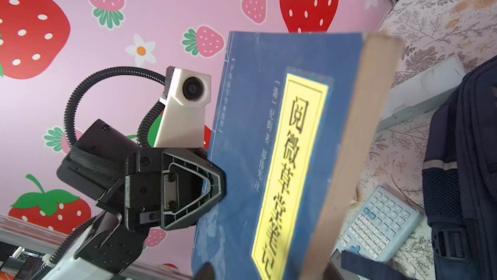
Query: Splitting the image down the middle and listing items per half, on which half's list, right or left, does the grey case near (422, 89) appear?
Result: Right.
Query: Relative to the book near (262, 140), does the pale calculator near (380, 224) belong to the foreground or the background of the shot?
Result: The background.
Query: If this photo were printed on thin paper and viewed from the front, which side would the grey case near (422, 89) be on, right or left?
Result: Right.
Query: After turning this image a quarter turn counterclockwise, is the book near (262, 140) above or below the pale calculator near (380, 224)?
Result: Below.
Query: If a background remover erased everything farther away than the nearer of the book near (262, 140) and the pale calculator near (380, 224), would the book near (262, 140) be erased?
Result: No.
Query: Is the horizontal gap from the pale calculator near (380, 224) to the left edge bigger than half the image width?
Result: Yes.
